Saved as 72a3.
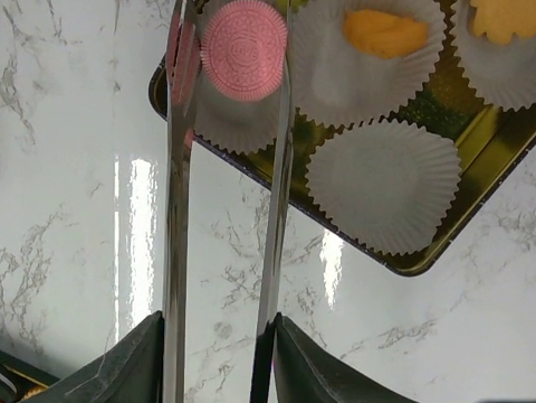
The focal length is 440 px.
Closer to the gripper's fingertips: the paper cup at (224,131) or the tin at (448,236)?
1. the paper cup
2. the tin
1
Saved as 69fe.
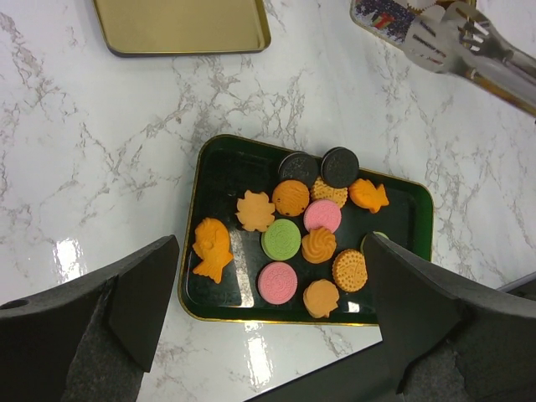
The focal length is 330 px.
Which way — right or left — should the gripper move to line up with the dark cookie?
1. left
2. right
2
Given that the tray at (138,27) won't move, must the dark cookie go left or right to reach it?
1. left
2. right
1
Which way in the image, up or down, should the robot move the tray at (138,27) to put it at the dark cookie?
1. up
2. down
2
